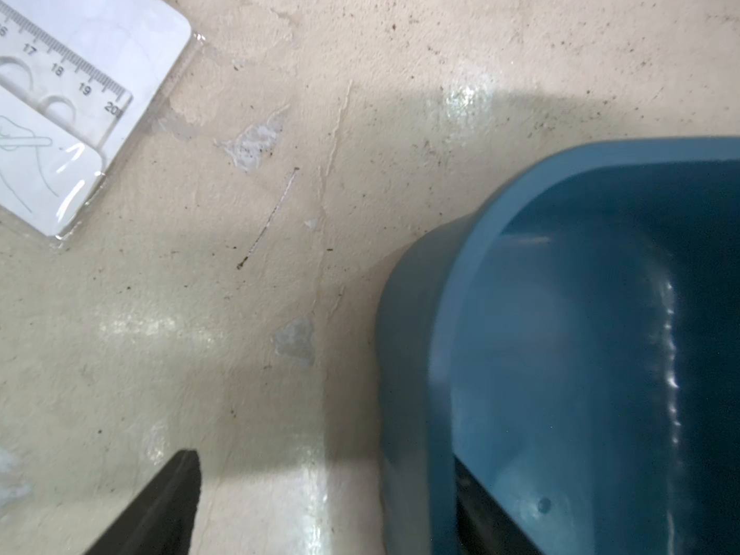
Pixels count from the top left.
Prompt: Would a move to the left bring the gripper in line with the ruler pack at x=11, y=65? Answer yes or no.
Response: Yes.

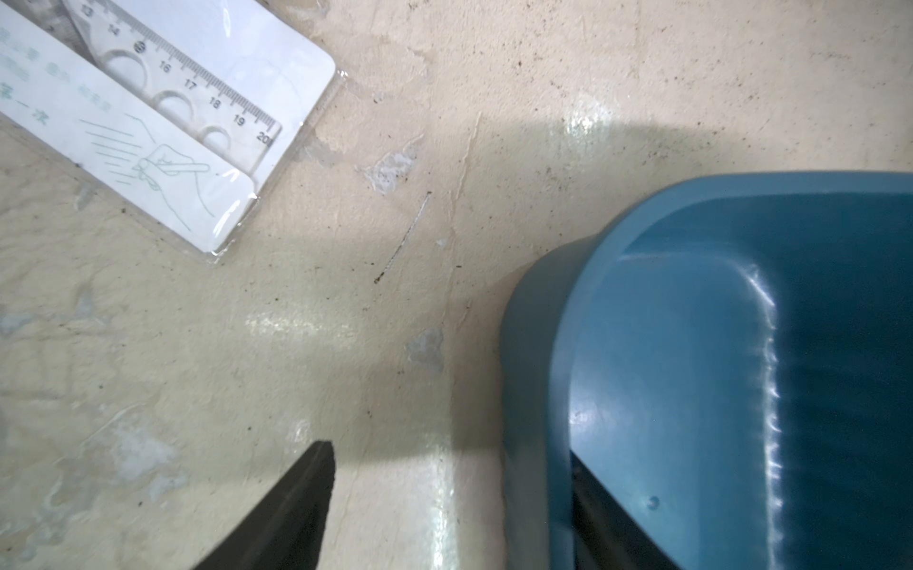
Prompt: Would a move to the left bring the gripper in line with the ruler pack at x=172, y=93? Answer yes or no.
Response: Yes.

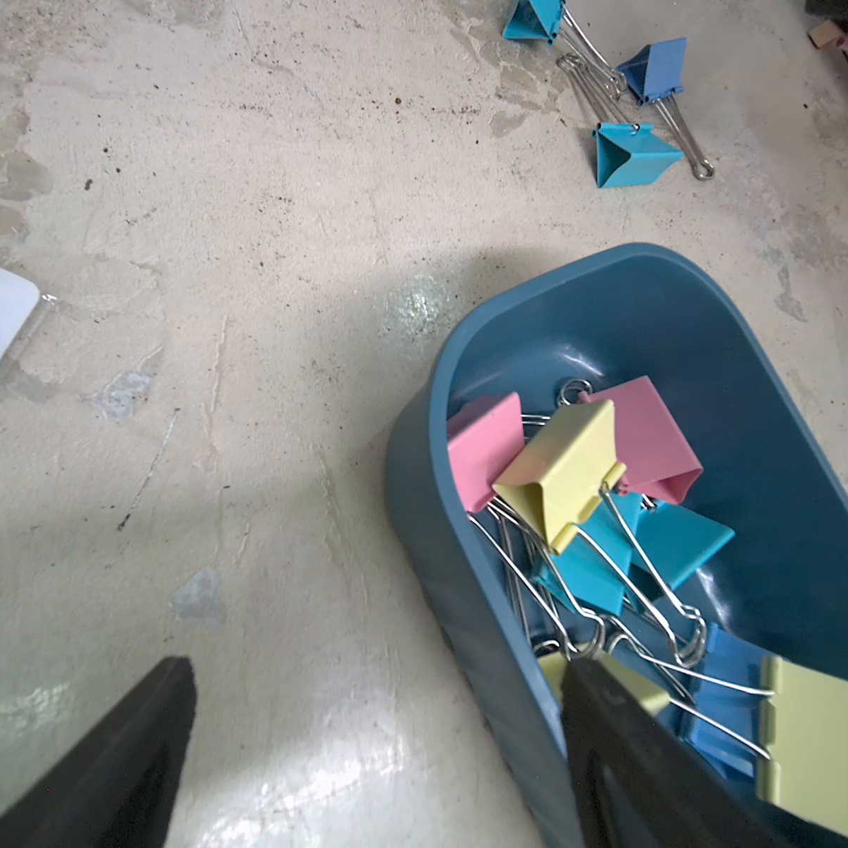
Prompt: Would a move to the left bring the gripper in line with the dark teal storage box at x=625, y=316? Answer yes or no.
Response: No.

